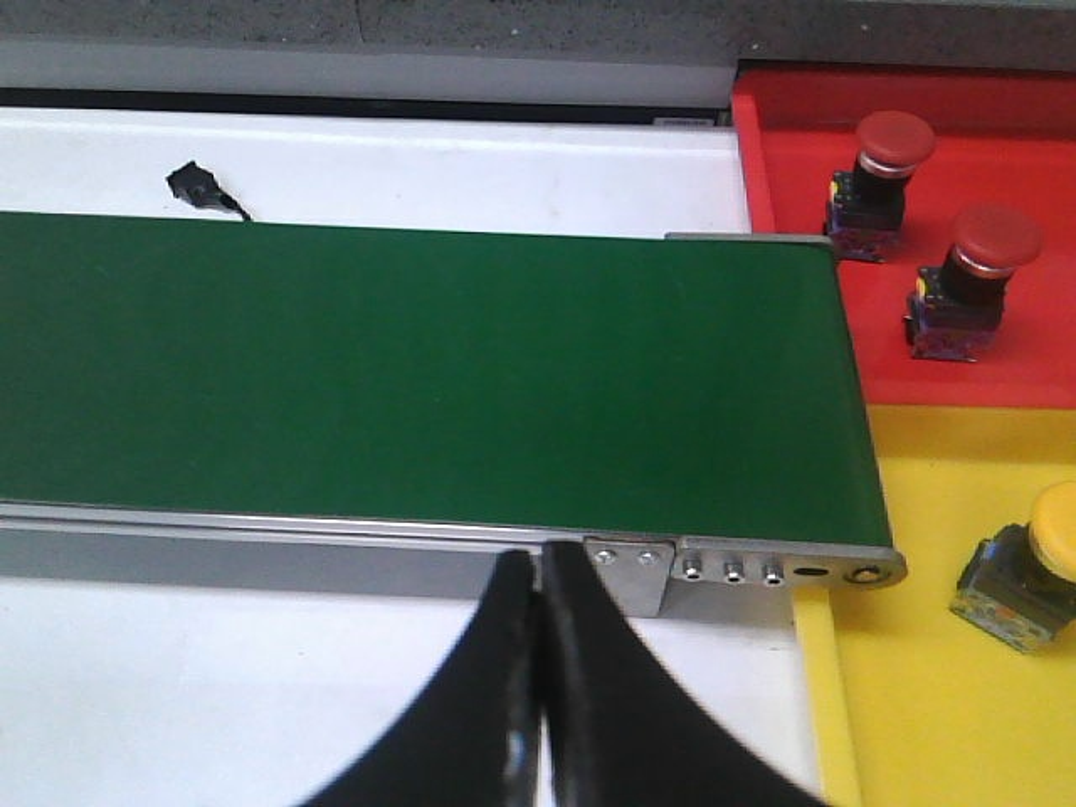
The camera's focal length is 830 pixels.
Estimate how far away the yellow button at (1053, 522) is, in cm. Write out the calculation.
Actual span ~ 3.0 cm
Edge pixels: (1053, 486), (1053, 572)
Span in pixels = 572 - 486 = 86 px
Distance = focal length * actual span / span in pixels = 830 * 3.0 / 86 = 29.0 cm
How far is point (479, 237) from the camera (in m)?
0.380
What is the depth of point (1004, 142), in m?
0.521
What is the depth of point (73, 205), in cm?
50.1
